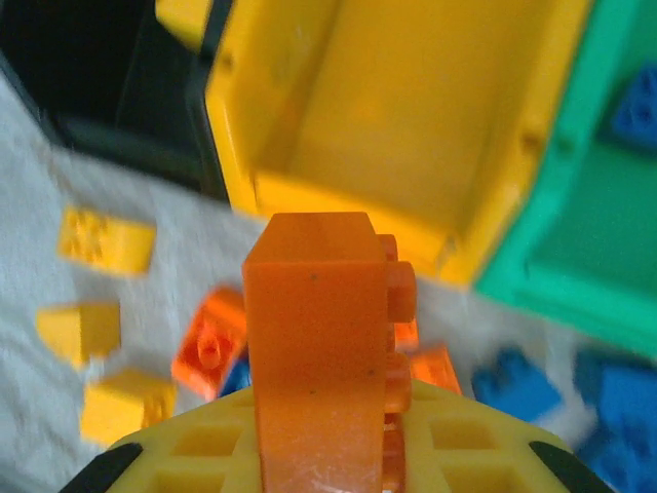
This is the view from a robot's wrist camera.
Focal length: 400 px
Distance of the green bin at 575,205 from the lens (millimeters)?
193 mm
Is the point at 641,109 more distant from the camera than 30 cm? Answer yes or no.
no
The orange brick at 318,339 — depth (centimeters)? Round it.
6 cm
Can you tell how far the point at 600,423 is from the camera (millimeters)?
187 mm
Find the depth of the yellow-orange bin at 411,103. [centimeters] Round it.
21 cm
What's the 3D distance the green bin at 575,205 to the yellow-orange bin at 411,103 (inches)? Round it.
4 in
